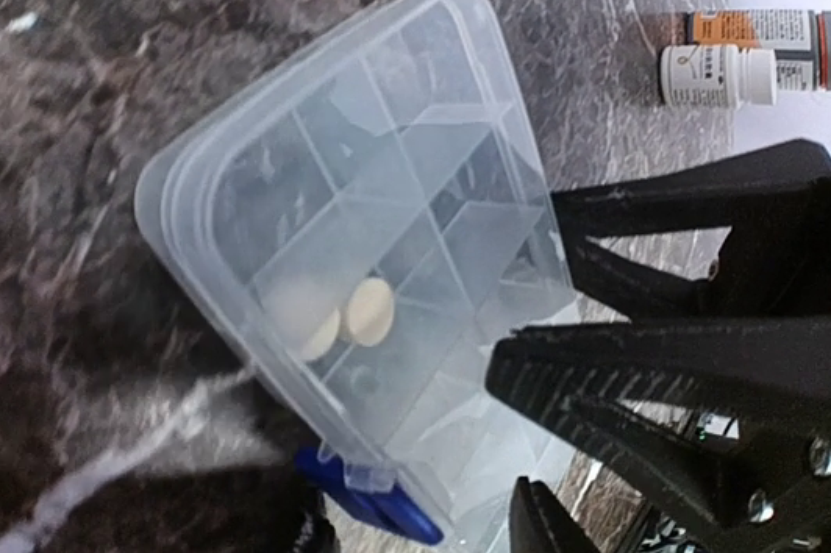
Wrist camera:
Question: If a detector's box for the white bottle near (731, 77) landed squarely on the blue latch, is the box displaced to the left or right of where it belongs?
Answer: Left.

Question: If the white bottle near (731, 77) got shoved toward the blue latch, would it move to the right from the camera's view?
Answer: No.

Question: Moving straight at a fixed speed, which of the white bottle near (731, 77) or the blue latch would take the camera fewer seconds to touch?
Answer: The blue latch.

